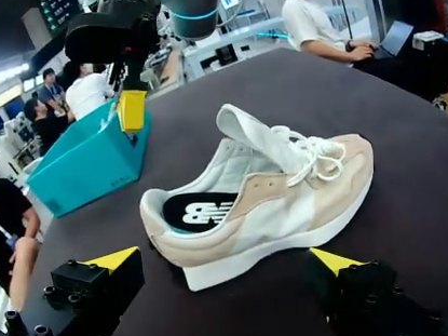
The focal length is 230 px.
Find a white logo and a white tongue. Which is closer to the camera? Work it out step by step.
White logo: pixel (199, 213), depth ≈ 22.9 cm
White tongue: pixel (268, 143), depth ≈ 18.2 cm
Depths: 18.2 < 22.9
Closer to the camera: white tongue
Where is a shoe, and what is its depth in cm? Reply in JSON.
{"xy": [277, 189], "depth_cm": 19.4}
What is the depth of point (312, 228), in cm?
21.9
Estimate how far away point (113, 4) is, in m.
0.213
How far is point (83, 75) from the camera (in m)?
1.505
